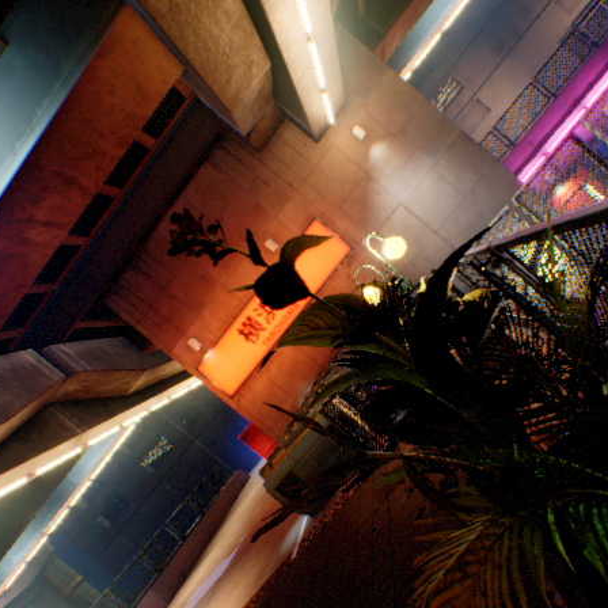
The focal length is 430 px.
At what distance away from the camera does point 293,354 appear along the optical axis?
1532 cm

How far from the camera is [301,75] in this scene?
10.6 m

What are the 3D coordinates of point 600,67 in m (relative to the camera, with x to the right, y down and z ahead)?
(12.06, -9.57, 17.16)

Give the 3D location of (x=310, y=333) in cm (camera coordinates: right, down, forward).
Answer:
(4, 15, 211)

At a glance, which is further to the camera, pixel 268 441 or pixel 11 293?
pixel 268 441

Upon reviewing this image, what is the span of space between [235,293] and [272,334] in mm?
1926

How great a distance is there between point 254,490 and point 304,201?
12874mm

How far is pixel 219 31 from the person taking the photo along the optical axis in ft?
27.6

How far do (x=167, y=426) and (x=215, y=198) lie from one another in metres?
32.9

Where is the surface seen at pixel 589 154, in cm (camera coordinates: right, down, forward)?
(392, -204, 572)

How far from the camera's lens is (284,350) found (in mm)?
15367

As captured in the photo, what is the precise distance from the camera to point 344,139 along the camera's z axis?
14755mm

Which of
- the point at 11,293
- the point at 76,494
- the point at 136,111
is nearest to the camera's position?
the point at 136,111

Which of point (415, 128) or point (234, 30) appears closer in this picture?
point (234, 30)

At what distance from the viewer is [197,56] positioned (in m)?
8.38

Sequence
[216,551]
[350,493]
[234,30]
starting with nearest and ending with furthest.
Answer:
[350,493]
[234,30]
[216,551]

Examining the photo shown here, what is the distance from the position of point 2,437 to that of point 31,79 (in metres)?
9.50

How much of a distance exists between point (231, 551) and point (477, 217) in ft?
42.5

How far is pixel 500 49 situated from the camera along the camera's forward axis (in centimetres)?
3690

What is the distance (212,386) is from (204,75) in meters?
10.2

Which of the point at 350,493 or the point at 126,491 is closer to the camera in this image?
the point at 350,493

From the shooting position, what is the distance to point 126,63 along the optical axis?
27.7 feet

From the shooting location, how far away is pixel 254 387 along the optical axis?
15.6m
